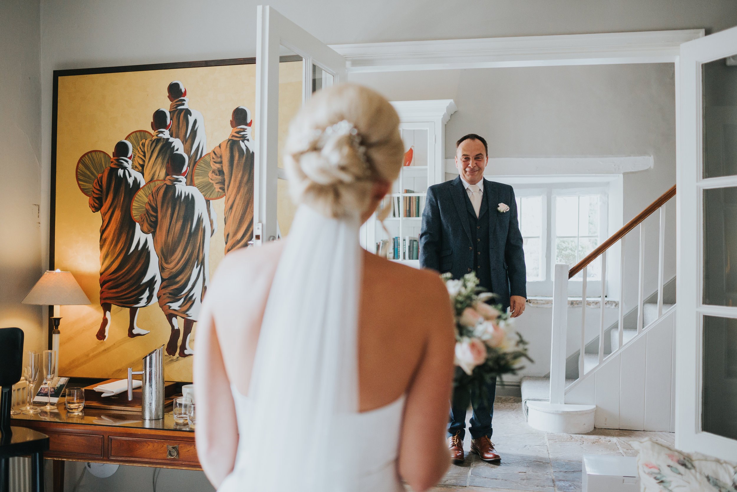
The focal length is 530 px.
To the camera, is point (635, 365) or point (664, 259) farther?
point (664, 259)

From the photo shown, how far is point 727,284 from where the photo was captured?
2445 mm

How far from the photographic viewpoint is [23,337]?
239 centimetres

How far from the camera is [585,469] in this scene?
6.57 feet

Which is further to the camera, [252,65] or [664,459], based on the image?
[252,65]

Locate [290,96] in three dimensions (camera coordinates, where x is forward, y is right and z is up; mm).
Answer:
(2406, -356, 682)

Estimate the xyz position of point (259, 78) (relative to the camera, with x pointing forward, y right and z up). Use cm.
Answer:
(216, -45, 69)

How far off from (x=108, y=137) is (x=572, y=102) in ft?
13.0

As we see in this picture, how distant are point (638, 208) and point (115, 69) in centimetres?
440

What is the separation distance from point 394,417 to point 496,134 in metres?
4.50

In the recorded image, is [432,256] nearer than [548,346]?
Yes

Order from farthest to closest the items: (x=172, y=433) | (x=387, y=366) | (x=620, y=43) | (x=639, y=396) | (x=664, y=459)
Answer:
(x=639, y=396)
(x=620, y=43)
(x=172, y=433)
(x=664, y=459)
(x=387, y=366)

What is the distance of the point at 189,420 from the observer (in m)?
2.34

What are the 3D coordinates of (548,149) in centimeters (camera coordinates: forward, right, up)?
(498, 170, 91)

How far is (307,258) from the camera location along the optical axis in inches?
35.2

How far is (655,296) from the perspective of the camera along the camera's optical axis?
16.0 ft

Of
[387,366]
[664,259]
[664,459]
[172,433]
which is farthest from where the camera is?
[664,259]

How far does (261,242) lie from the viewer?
2180 mm

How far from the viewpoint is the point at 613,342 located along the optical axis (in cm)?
454

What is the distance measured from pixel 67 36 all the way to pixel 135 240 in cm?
128

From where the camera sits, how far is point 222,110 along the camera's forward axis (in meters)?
2.98

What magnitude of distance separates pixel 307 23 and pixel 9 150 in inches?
69.9

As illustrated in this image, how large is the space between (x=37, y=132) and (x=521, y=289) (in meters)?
2.91
